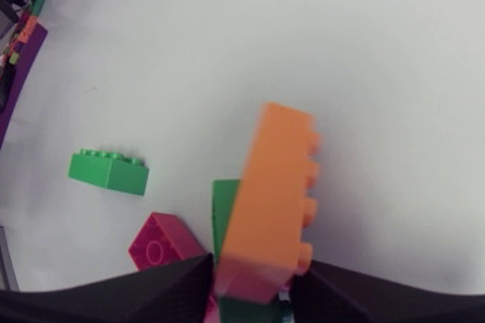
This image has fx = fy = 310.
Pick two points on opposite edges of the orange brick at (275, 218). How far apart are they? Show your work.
Actual span ~ 7.0 cm
Edges: (254, 300), (304, 113)
Span in the image = sqrt((304 - 254)**2 + (300 - 113)**2) = 194 px
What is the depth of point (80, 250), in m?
0.235
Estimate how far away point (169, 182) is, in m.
0.186
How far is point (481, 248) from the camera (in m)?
0.095
